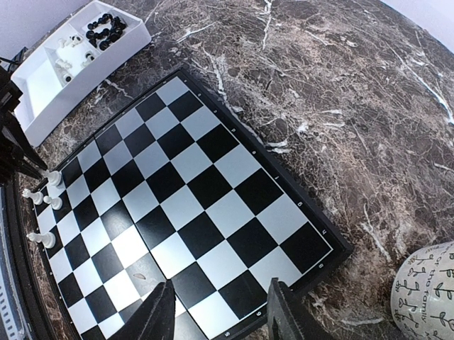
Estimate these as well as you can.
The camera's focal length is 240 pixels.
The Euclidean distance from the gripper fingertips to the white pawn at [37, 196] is 11.2 inches.
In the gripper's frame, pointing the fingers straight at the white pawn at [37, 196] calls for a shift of 9.3 inches to the left and 2.0 inches down.
